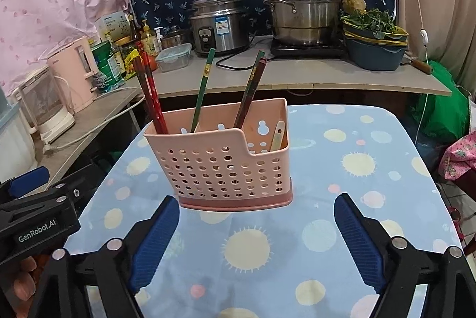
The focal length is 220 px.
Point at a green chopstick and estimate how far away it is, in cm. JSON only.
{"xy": [213, 50], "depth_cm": 26.5}
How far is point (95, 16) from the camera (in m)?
0.784
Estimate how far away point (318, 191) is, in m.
0.333
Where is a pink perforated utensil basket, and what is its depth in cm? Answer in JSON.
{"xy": [216, 168], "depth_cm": 27.9}
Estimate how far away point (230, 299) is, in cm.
21.6
